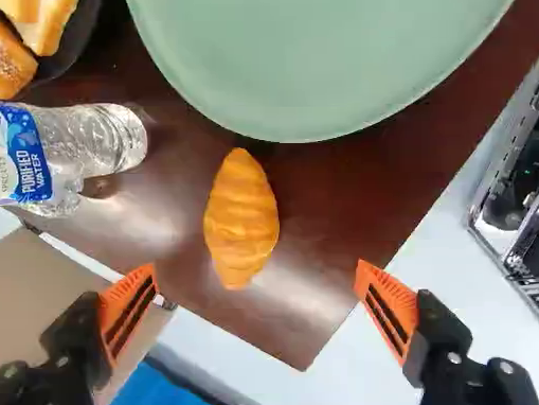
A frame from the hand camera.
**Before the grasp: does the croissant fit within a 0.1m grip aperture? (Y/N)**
Y

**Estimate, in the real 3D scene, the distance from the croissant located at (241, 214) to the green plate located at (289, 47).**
I get 0.124m.

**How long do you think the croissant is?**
Probably 0.124m.

